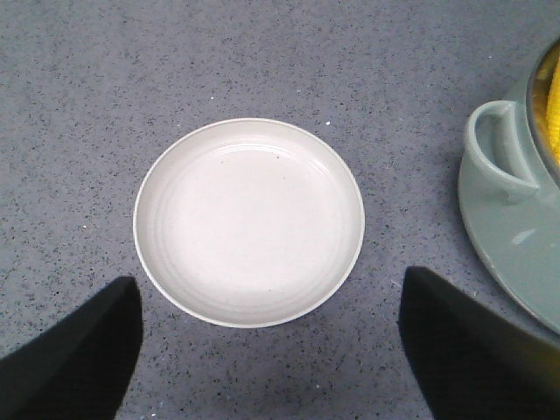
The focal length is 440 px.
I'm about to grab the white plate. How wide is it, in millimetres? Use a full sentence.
To fit around the white plate, the fingers should spread 191 mm.
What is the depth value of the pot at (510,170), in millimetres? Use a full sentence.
The camera is separated from the pot at (510,170) by 297 mm.
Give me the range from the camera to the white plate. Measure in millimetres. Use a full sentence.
The depth at the white plate is 387 mm.
